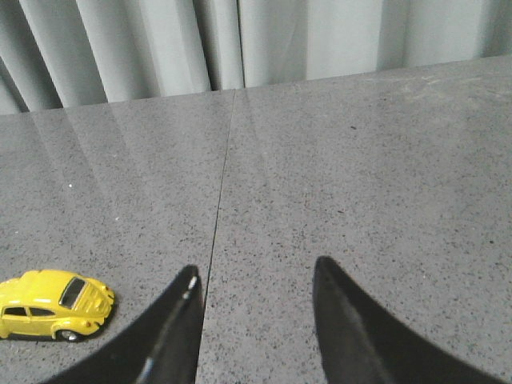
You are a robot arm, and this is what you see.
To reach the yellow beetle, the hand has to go left.
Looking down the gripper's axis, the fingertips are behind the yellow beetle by 5.6 inches.
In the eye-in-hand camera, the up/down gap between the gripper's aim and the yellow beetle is 4.5 inches down.
